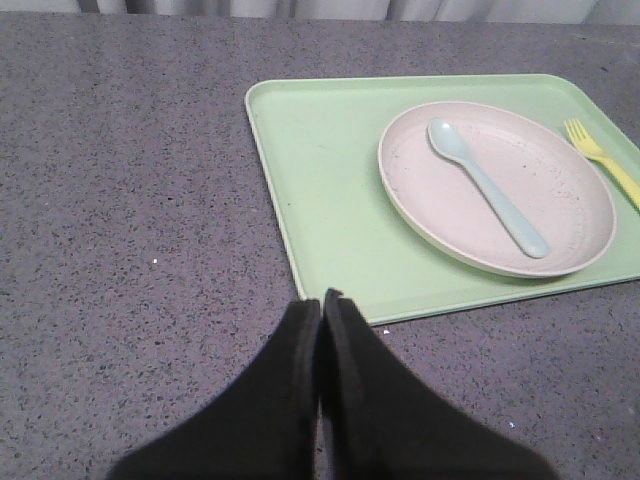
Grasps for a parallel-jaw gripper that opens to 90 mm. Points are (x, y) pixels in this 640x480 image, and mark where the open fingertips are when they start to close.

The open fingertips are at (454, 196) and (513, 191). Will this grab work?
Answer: Yes

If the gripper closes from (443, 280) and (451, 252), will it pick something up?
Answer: Yes

